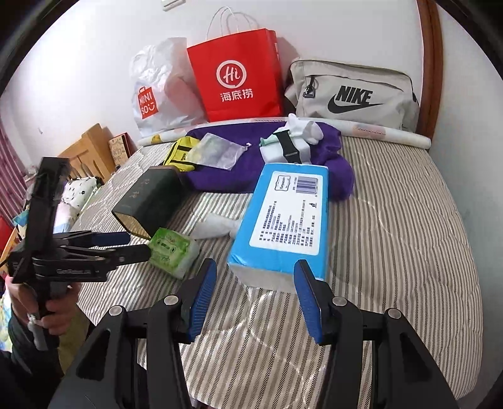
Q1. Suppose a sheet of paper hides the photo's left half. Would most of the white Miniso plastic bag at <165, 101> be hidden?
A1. Yes.

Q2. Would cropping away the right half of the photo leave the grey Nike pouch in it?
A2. No.

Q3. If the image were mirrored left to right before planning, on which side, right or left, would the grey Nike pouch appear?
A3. Left.

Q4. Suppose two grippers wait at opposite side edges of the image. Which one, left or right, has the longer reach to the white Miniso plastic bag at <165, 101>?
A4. Right.

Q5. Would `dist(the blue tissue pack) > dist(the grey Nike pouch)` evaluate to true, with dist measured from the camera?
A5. No.

